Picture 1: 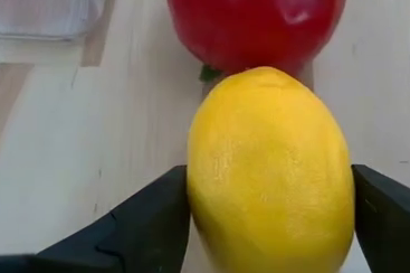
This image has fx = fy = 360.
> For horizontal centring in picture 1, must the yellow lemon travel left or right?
Left
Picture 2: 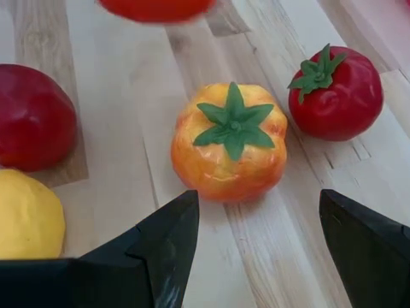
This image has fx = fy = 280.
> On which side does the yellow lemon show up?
Left
